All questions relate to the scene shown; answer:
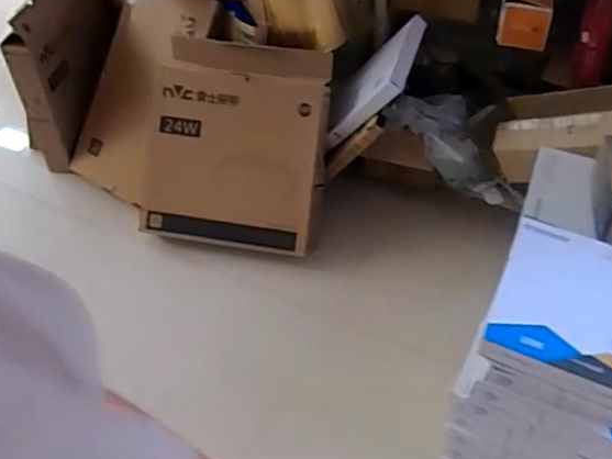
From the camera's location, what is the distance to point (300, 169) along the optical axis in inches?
61.74

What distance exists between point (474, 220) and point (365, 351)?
440 millimetres

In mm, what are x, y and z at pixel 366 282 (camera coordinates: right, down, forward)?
(159, 132, 1613)

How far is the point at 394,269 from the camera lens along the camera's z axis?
1608 mm

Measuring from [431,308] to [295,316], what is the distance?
348 millimetres

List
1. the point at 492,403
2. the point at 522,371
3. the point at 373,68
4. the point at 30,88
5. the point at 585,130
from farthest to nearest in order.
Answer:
the point at 30,88, the point at 373,68, the point at 585,130, the point at 492,403, the point at 522,371

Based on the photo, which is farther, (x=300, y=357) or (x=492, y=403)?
(x=300, y=357)

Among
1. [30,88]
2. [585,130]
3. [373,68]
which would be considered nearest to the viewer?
[585,130]

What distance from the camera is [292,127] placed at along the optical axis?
156.5 cm

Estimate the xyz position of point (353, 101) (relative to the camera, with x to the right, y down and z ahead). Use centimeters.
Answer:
(11.9, -32.4, 152.5)

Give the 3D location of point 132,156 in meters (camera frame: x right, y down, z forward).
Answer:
(-0.462, -0.207, 1.747)

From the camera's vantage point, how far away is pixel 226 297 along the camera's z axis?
1673mm

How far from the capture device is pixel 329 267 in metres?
1.644

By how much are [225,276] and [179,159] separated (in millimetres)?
324

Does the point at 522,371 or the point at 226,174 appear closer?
the point at 522,371

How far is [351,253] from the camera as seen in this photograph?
1.646m

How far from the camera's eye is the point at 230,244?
1.660m

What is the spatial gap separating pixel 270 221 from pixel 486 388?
29.30 inches

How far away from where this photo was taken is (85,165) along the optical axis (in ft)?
6.027

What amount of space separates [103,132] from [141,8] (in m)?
0.360

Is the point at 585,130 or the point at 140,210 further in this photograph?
the point at 140,210

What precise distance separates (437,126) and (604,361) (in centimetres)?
87.9

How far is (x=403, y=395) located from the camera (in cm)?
153.7
